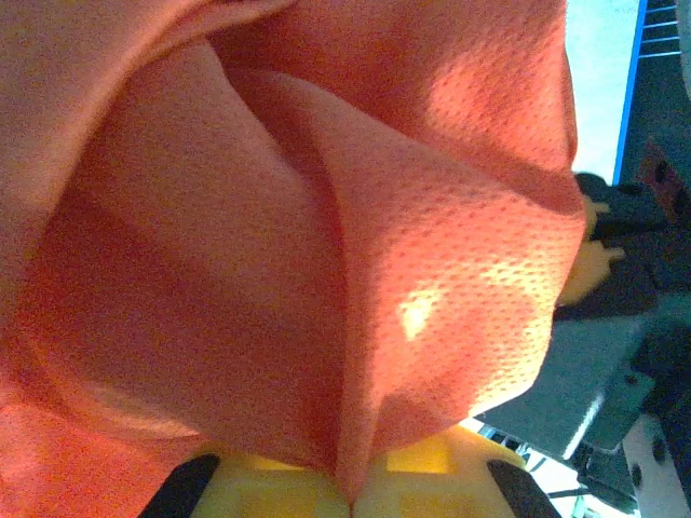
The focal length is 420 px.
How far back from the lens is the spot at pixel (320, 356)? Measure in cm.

It's about 6.7 centimetres away.

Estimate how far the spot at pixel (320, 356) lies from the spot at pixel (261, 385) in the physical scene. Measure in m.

Somewhere around 0.011 metres.

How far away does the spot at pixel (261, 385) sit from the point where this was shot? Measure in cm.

That's 6.8 centimetres.

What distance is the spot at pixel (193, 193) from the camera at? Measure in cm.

I'd say 7.1 centimetres.

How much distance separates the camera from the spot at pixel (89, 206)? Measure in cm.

Looks like 7.5 centimetres.

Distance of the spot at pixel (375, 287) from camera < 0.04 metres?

No.

